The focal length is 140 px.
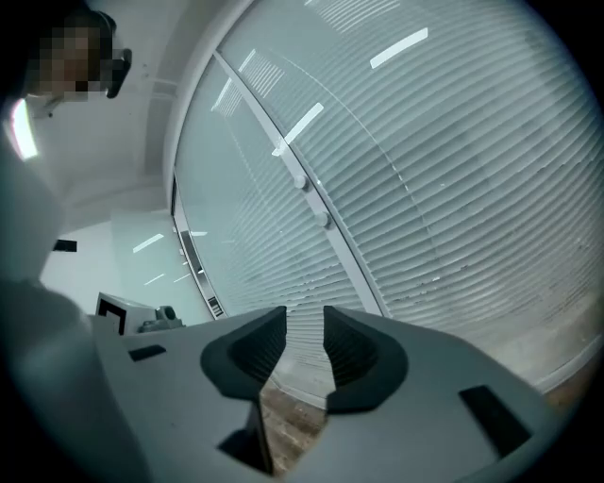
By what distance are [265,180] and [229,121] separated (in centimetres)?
37.4

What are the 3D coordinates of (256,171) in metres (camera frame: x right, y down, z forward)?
(-0.157, -0.231, 0.440)

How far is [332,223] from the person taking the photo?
311 millimetres

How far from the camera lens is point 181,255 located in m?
1.672

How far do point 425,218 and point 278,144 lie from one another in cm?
38.0

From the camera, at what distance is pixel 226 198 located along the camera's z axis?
585 millimetres

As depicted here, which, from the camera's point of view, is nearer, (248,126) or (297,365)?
(248,126)

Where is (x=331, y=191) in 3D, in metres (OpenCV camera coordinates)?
(0.067, -0.111, 0.318)

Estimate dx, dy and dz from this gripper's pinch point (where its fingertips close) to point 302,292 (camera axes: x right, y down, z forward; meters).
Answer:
(0.006, 0.123, 0.349)

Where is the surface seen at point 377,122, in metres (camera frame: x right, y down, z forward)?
(0.152, -0.239, 0.220)

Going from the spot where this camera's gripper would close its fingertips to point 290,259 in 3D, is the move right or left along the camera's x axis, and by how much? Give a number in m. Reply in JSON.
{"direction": "left", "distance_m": 0.033}

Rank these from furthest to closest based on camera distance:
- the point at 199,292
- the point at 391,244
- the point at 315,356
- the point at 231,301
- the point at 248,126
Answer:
1. the point at 199,292
2. the point at 231,301
3. the point at 315,356
4. the point at 248,126
5. the point at 391,244

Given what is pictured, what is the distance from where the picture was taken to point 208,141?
59.9 centimetres

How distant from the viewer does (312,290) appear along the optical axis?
425 mm

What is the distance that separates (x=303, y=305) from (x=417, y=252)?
1.244 feet

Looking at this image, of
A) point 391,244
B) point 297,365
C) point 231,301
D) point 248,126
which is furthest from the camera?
point 231,301

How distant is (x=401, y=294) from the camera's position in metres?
0.275

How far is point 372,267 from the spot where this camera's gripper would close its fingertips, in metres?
0.255

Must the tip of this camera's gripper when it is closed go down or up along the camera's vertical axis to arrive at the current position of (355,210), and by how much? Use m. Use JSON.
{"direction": "up", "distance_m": 0.117}

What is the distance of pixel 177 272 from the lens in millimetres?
1568

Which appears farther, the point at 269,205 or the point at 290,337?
the point at 290,337

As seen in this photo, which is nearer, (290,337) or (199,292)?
(290,337)

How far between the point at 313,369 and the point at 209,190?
1.070 metres

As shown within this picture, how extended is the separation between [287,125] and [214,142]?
0.486m

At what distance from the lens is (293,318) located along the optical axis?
517 mm

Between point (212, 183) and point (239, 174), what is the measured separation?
10.36 inches

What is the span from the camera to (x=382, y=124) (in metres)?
0.217
